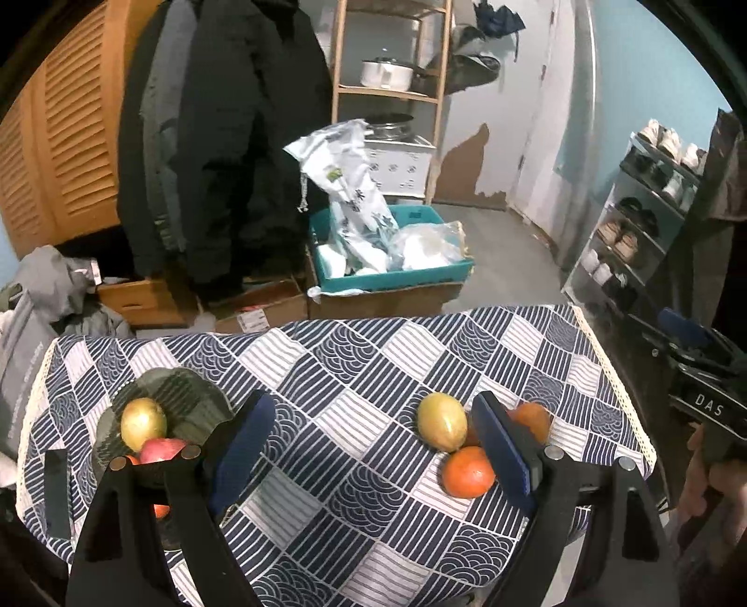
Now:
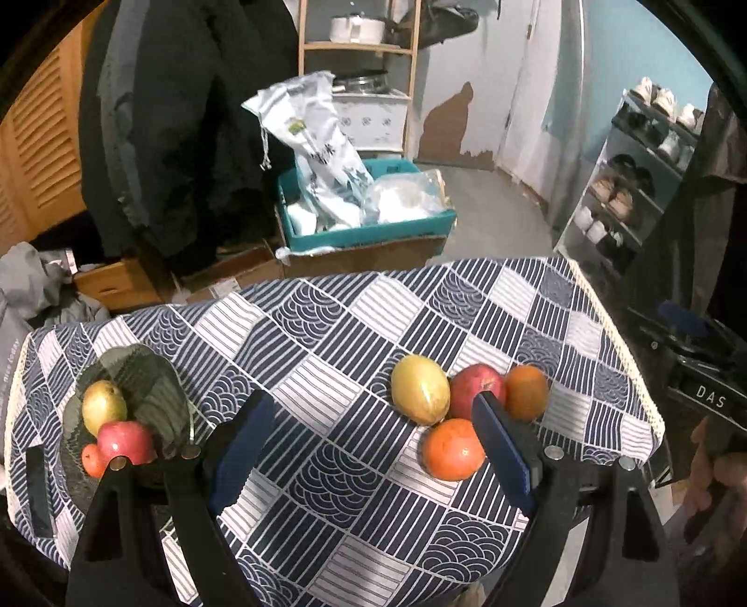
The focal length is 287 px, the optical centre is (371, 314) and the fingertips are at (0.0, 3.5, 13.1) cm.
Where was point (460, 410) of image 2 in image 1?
[475, 440]
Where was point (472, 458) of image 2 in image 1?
[485, 479]
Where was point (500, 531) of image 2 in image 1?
[506, 542]
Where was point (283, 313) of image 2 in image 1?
[322, 350]
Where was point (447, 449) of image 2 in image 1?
[463, 471]
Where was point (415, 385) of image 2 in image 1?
[438, 417]
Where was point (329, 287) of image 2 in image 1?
[363, 330]
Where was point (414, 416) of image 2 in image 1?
[436, 443]
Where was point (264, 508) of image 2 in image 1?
[305, 520]
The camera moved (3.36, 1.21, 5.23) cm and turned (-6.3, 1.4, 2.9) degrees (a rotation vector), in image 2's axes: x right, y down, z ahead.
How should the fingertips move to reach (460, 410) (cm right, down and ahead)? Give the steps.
In image 1: (475, 440)
Lens distortion: too large to triangulate
Depth ~ 27.3 cm
Right of the camera ~ 9.1 cm
Down from the camera ~ 9.8 cm
From the fingertips = (right, down, depth) - fingertips = (9.1, 9.8, 27.3) - (0.0, 3.5, 13.1) = (9.1, 6.3, 14.2) cm
Would the fingertips close on that exact spot? no
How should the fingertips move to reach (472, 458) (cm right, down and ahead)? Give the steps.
In image 1: (485, 479)
Lens distortion: too large to triangulate
Depth ~ 22.8 cm
Right of the camera ~ 9.3 cm
Down from the camera ~ 13.2 cm
From the fingertips = (right, down, depth) - fingertips = (9.3, 13.2, 22.8) - (0.0, 3.5, 13.1) = (9.3, 9.7, 9.7) cm
Would the fingertips close on that exact spot? no
